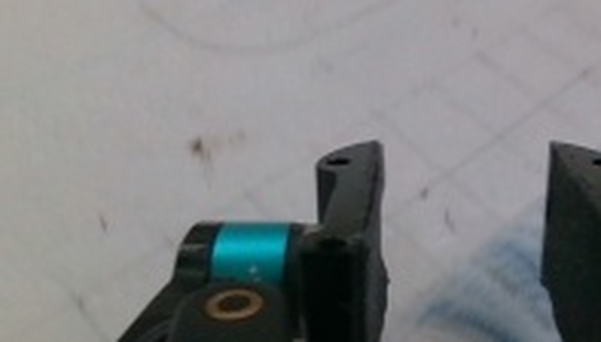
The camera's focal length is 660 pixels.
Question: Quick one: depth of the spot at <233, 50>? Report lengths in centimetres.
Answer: 17.9 centimetres.

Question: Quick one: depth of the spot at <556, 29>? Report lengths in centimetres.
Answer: 19.1 centimetres.

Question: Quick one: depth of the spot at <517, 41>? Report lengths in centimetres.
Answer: 18.6 centimetres.

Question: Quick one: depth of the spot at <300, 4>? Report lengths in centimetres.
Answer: 19.3 centimetres.

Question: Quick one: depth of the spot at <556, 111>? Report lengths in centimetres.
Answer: 16.8 centimetres.

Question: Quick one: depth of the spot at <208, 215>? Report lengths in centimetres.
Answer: 14.5 centimetres.

